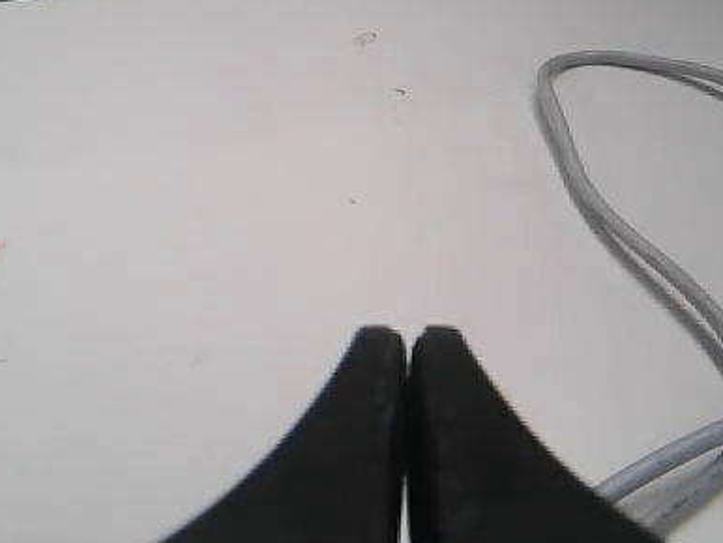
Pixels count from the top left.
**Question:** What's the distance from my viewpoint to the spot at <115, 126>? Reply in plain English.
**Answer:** Somewhere near 0.504 m.

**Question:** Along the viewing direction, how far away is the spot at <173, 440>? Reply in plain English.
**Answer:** About 0.340 m from the camera.

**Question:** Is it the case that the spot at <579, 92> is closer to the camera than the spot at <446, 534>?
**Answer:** no

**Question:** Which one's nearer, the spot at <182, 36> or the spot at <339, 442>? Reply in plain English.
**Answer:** The closer one is the spot at <339, 442>.

